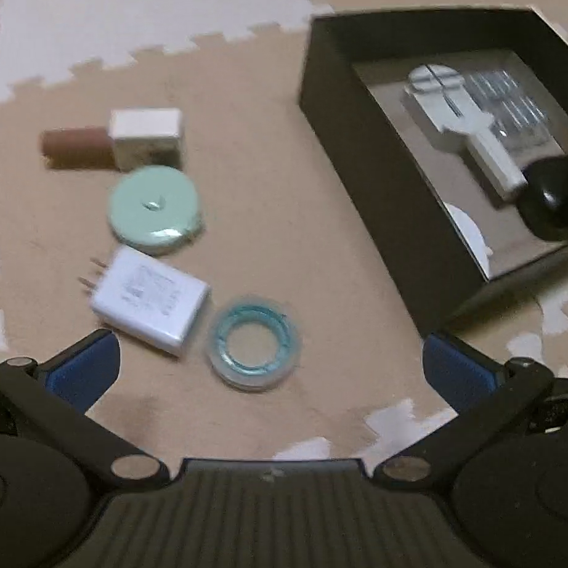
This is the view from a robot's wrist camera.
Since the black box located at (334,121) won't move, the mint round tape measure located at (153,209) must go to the right in the image to meet it.
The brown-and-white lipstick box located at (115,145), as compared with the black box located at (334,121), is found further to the left in the image.
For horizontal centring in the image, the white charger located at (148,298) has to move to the right.
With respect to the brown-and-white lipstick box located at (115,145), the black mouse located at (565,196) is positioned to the right in the frame.
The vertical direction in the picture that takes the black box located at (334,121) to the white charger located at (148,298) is down.
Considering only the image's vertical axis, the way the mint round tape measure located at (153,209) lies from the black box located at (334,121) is down.
